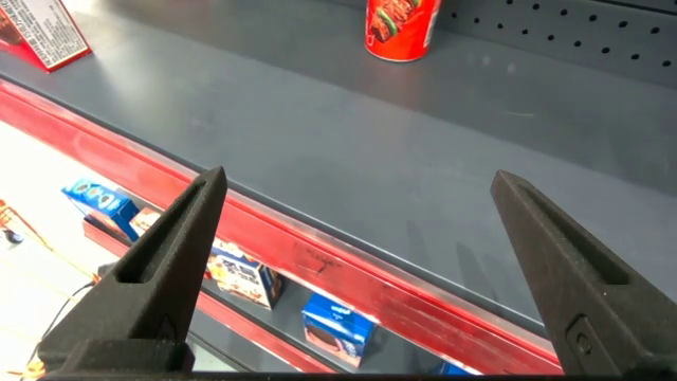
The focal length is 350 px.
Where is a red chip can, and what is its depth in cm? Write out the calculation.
Pixel: (400, 19)
Endpoints: (365, 30), (432, 30)
Size in the image = 432 − 365 = 67 px
Physical size ≈ 6.8 cm
Distance from the camera = focal length × physical size ÷ size in the image = 350 × 6.8 ÷ 67 = 35.5 cm
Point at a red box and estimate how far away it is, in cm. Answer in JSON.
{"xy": [40, 36], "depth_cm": 31.7}
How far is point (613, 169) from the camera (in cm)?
27.7
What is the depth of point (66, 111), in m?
0.298
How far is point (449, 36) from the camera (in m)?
0.394
